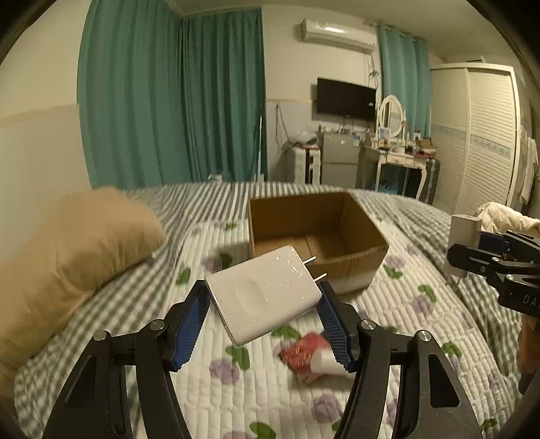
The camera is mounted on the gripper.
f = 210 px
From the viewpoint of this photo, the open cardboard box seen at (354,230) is 15.7 in away.
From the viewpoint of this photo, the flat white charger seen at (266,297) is 3.7 in away.
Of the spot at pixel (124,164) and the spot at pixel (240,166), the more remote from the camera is the spot at pixel (240,166).
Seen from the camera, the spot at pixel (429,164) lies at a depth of 69.6 in.
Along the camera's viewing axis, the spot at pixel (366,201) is 24.8 in out.
